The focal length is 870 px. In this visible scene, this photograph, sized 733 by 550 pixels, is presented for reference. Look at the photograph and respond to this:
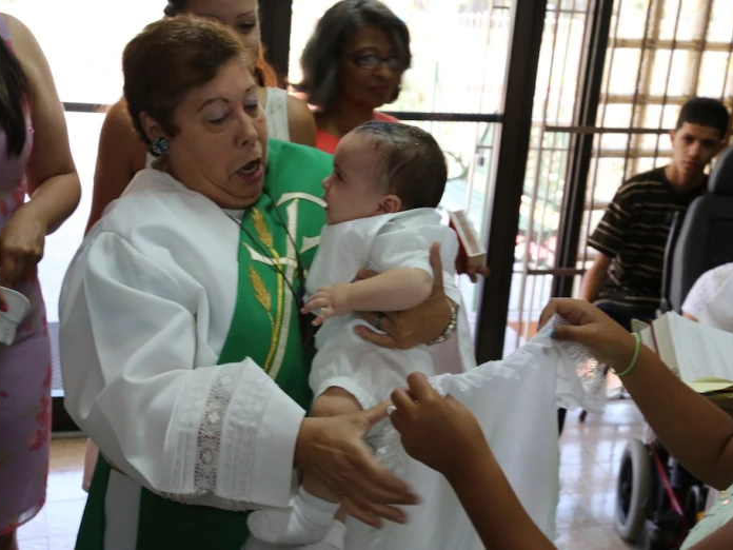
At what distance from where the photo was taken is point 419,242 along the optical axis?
1356 mm

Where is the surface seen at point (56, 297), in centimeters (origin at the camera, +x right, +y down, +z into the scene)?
(-116, 8, 327)

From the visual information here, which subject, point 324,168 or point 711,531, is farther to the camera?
point 324,168

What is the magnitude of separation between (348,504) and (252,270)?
368 mm

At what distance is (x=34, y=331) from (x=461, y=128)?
2120 millimetres

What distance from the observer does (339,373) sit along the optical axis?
4.17 feet

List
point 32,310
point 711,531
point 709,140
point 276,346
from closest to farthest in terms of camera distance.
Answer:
point 711,531 → point 276,346 → point 32,310 → point 709,140

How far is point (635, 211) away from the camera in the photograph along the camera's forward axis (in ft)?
10.6

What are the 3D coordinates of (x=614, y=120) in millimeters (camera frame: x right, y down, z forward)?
(1003, -624, 3495)

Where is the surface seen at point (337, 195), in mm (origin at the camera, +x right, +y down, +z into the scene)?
(-46, -128, 1393)

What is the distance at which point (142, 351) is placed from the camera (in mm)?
1120

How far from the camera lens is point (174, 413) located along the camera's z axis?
1095 mm

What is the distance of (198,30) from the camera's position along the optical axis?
4.07 ft

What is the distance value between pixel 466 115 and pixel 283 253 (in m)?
2.15

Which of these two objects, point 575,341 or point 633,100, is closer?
point 575,341

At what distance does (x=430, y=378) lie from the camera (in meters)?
1.25

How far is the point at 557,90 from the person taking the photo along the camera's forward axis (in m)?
3.40

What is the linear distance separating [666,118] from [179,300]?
2.87m

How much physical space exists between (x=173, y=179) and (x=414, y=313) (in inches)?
16.6

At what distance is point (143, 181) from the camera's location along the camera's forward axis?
52.2 inches

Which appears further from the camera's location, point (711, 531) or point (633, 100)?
point (633, 100)

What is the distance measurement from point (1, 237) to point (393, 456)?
775 mm

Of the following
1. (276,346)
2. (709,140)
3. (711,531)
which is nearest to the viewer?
(711,531)
